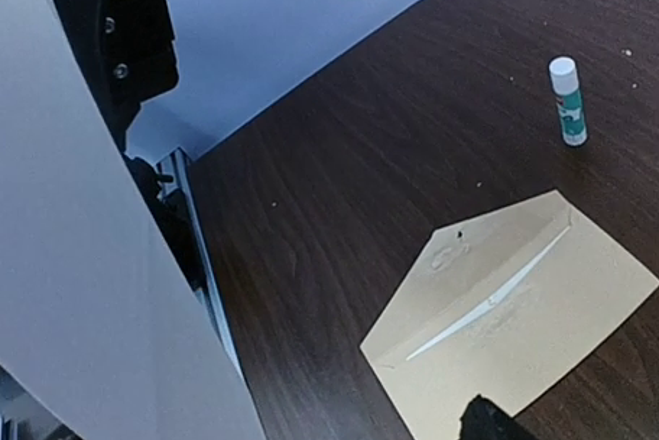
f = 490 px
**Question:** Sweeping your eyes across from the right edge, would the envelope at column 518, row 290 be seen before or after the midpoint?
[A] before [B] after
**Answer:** [A] before

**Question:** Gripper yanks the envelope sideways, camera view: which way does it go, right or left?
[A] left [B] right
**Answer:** [A] left

